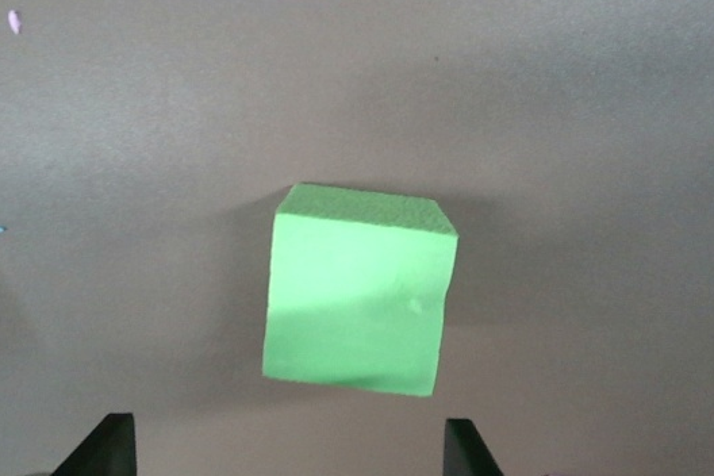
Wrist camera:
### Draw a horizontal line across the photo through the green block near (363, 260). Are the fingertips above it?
no

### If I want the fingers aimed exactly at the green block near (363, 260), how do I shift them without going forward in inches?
right by 0.9 / up by 2.2

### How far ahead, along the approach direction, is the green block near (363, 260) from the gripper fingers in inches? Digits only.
0.5

